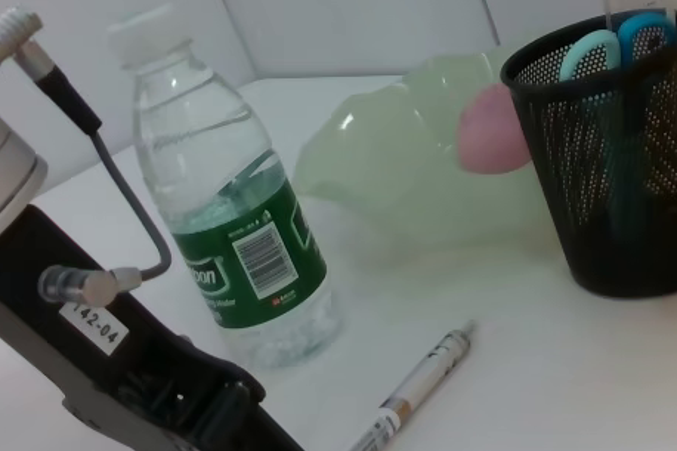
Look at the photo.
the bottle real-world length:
7 in
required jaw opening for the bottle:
2 in
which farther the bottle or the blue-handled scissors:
The bottle
